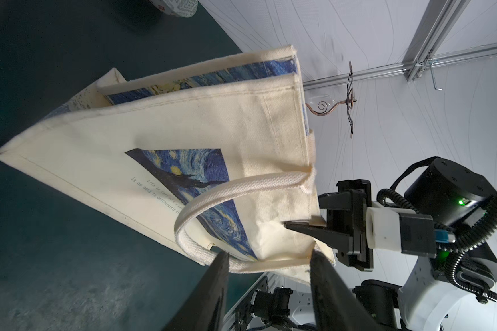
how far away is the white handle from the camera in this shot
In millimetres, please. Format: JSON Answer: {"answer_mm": 151}
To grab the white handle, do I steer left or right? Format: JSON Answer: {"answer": "right"}
